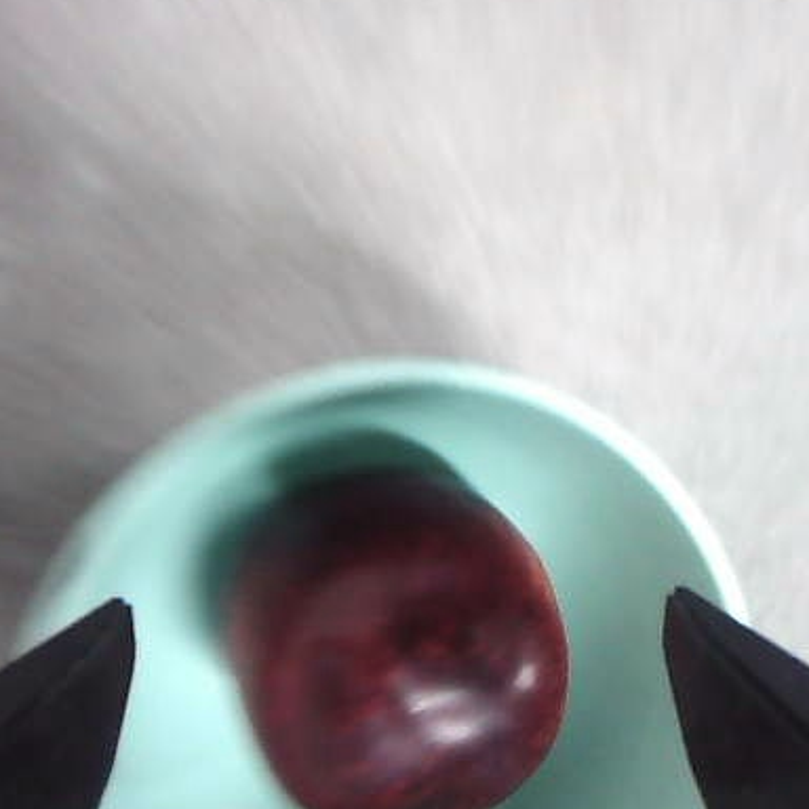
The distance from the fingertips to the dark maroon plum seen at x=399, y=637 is 2.6 centimetres.
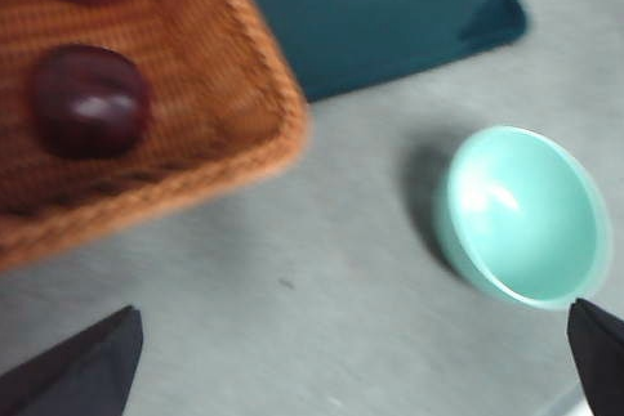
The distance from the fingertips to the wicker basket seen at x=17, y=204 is 25.2 centimetres.
